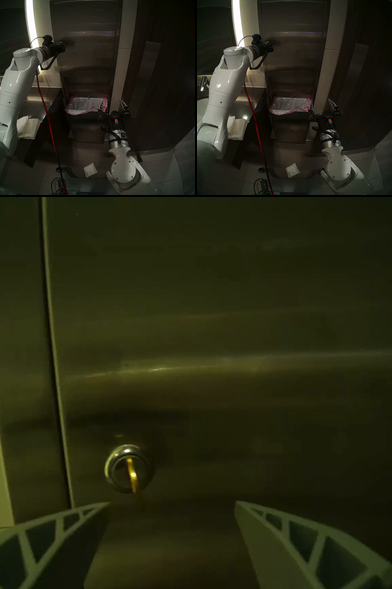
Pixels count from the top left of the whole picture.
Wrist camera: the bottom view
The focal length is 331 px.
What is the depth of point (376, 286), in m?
0.151
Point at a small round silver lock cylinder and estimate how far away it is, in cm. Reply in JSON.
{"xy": [116, 462], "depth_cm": 14.0}
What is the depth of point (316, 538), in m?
0.087
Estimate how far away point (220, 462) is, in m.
0.151
